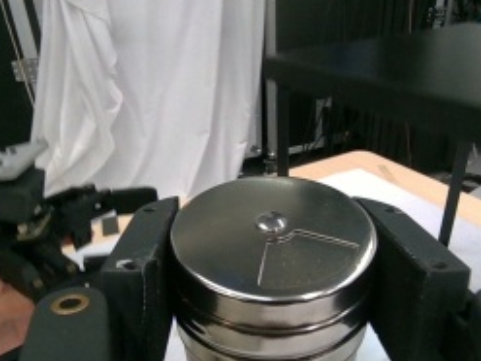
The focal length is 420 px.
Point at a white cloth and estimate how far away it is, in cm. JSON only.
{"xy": [136, 70], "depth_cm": 164.5}
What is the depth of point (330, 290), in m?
0.071
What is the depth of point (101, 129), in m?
1.619
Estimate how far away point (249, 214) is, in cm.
9.0
